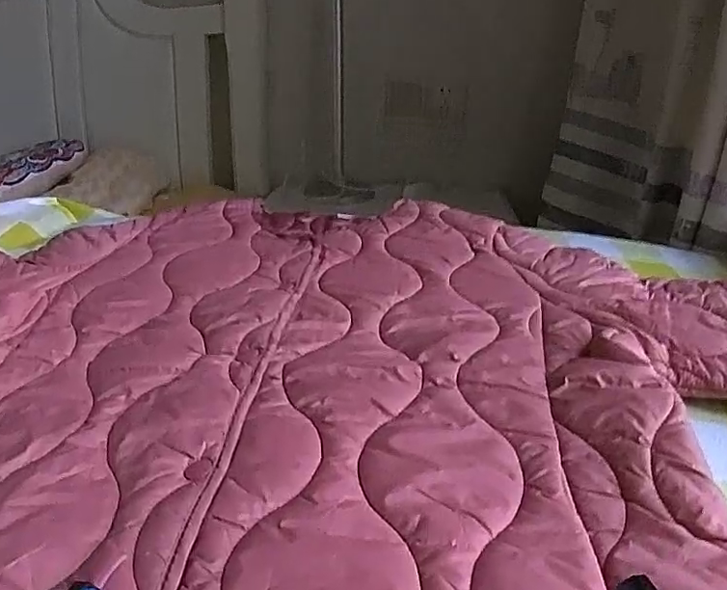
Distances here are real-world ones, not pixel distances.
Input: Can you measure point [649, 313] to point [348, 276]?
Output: 23.5 centimetres.
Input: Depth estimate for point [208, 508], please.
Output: 24.6 centimetres.
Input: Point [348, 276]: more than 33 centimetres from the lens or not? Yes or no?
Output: Yes.
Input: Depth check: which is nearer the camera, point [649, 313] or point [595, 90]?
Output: Point [649, 313].
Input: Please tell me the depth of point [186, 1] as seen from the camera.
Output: 122.1 centimetres.
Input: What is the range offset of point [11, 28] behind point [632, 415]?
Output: 93.4 centimetres.
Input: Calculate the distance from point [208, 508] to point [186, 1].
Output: 129.7 centimetres.
